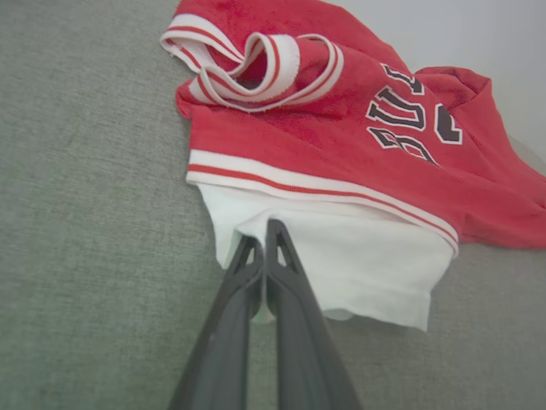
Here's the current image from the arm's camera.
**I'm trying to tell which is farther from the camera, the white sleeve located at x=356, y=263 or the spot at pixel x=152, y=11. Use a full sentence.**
When the white sleeve located at x=356, y=263 and the spot at pixel x=152, y=11 are compared by camera distance, the farther is the spot at pixel x=152, y=11.

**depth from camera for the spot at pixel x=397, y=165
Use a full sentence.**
The distance from the camera to the spot at pixel x=397, y=165 comes out to 8.2 in.

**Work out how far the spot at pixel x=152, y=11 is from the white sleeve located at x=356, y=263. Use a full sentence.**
Going straight from the spot at pixel x=152, y=11 to the white sleeve located at x=356, y=263 covers 9.0 in.

